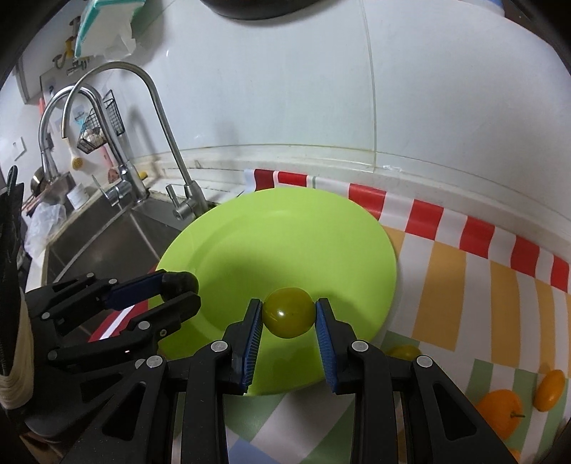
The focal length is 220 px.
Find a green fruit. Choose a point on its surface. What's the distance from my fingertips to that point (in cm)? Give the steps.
Where the fingertips would meet: at (290, 306), depth: about 12.9 cm
Green fruit: at (288, 311), depth: about 10.7 cm
Forward = object depth - fingertip depth = 10.7 - 12.9 = -2.2 cm
Right of the fingertips: about -0.1 cm
Down from the fingertips: about -0.3 cm
Straight-line distance = sqrt(forward^2 + right^2 + down^2) = sqrt((-2.2)^2 + (-0.1)^2 + (-0.3)^2) = 2.2 cm
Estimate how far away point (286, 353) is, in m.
0.128
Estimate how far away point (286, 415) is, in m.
0.106
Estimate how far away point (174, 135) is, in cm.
36.3
